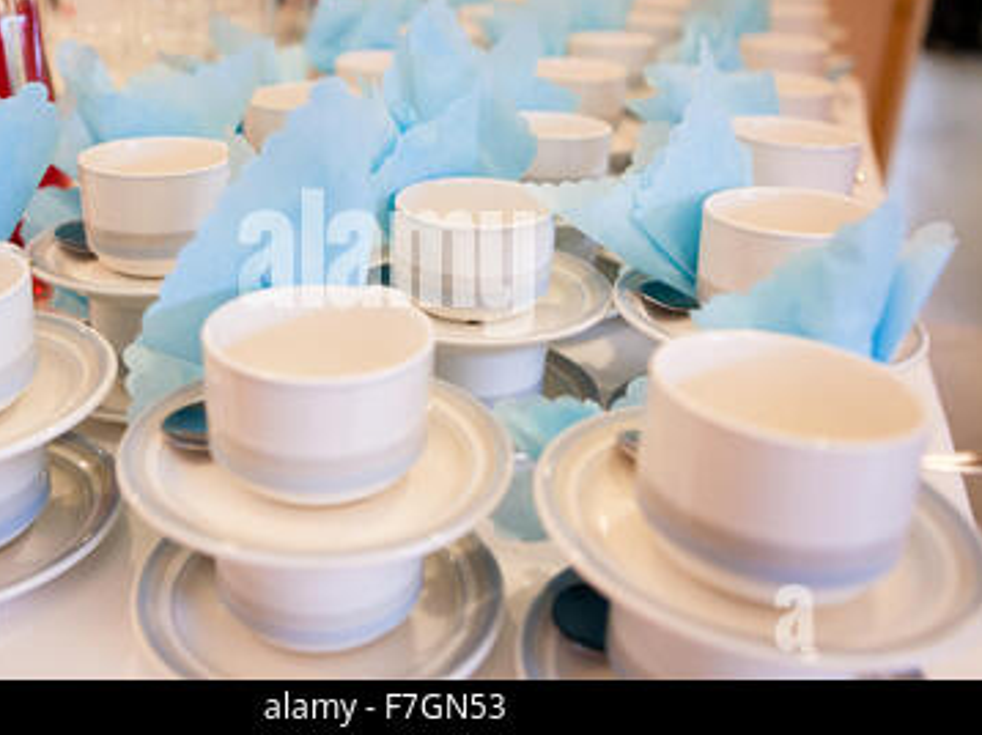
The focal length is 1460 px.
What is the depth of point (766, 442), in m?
0.463
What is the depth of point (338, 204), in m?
0.623
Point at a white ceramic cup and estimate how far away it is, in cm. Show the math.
Position in the image: (777, 462)
Endpoints: (648, 407), (909, 522)
Size in the image = √((909 - 648)² + (522 - 407)²) = 285 px
True size ≈ 9.4 cm
Depth = focal length · true size / size in the image = 1460 · 9.4 / 285 = 48.2 cm
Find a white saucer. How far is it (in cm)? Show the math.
Position in the image: (322, 530)
Endpoints: (130, 503), (506, 486)
Size in the image = √((506 - 130)² + (503 - 486)²) = 376 px
True size ≈ 13.8 cm
Depth = focal length · true size / size in the image = 1460 · 13.8 / 376 = 53.6 cm
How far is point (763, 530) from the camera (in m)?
0.475
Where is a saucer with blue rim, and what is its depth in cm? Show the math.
Position in the image: (390, 656)
Endpoints: (135, 626), (500, 623)
Size in the image = √((500 - 135)² + (626 - 623)²) = 365 px
True size ≈ 13.9 cm
Depth = focal length · true size / size in the image = 1460 · 13.9 / 365 = 55.6 cm
